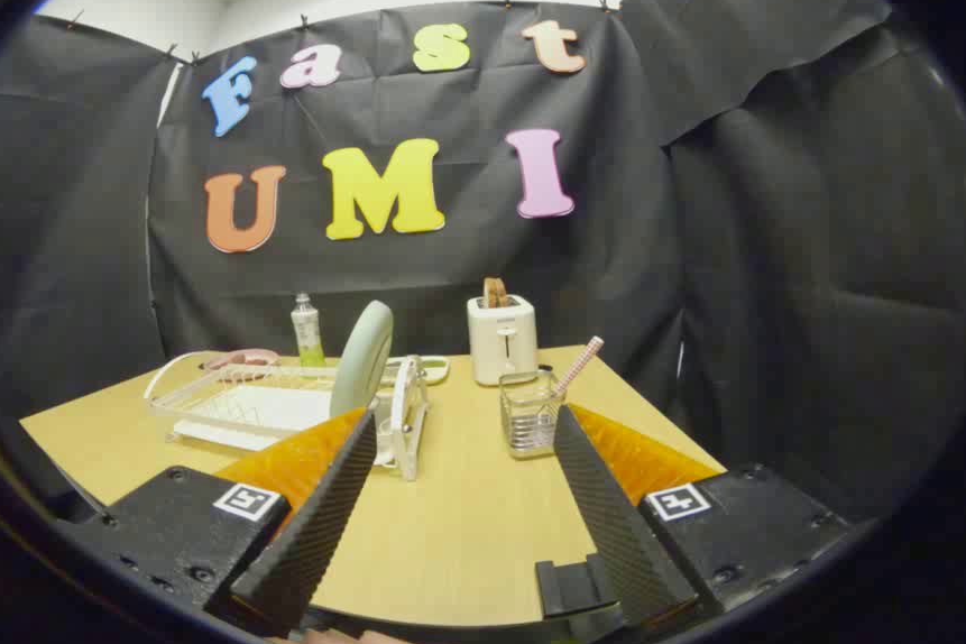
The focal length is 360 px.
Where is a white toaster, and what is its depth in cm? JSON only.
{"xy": [503, 327], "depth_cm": 65.4}
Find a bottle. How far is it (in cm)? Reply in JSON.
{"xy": [304, 315], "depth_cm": 73.0}
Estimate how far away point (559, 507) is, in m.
0.284
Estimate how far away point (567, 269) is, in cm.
103.3
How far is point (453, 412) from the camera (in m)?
0.560
